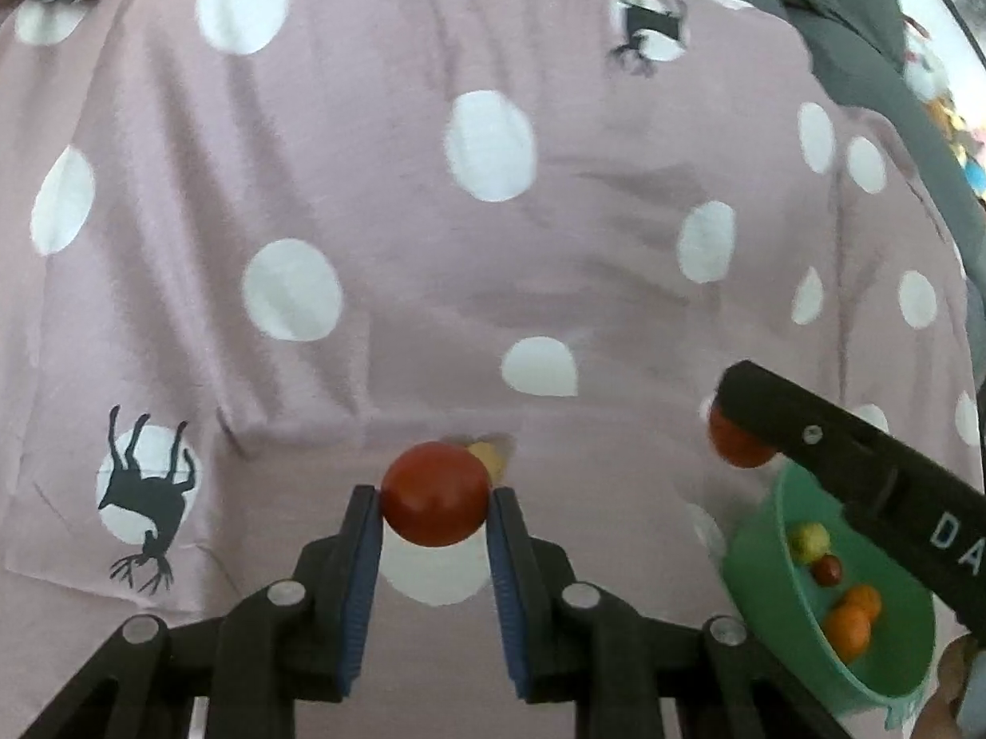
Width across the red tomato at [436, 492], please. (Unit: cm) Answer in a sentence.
Width-wise, the red tomato at [436, 492] comes in at 2.7 cm.
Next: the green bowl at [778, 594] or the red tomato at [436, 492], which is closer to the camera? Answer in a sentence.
From the camera's viewpoint, the closer of the green bowl at [778, 594] and the red tomato at [436, 492] is the red tomato.
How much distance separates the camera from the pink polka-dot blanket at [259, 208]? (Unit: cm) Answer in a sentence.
In this image, the depth of the pink polka-dot blanket at [259, 208] is roughly 28.4 cm.
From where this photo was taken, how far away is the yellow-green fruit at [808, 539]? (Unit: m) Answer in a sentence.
The range from the camera to the yellow-green fruit at [808, 539] is 0.288 m.
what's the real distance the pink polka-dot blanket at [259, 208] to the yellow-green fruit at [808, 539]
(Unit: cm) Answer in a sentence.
The pink polka-dot blanket at [259, 208] and the yellow-green fruit at [808, 539] are 46.6 cm apart.
